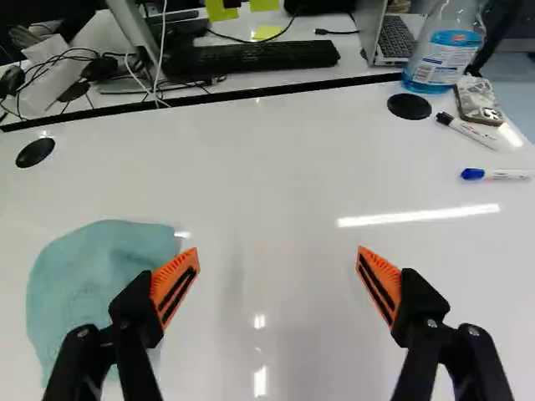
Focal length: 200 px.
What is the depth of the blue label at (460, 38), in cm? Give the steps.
Physical span ≈ 8.6 cm
Edge pixels: (430, 38), (481, 38)
Span in the image = 481 − 430 = 51 px
Distance = focal length × physical span / span in the image = 200 × 8.6 / 51 = 33.7 cm
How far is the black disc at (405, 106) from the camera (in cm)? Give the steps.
Physical span ≈ 8.9 cm
Edge pixels: (388, 106), (430, 106)
Span in the image = 430 − 388 = 42 px
Distance = focal length × physical span / span in the image = 200 × 8.9 / 42 = 42.4 cm
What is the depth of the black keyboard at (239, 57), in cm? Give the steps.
Physical span ≈ 42.3 cm
Edge pixels: (167, 63), (337, 51)
Span in the image = √((337 − 167)² + (63 − 51)²) = 170 px
Distance = focal length × physical span / span in the image = 200 × 42.3 / 170 = 49.8 cm
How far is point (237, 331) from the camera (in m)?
0.234
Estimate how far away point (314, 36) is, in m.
0.582
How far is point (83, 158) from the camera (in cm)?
39.3
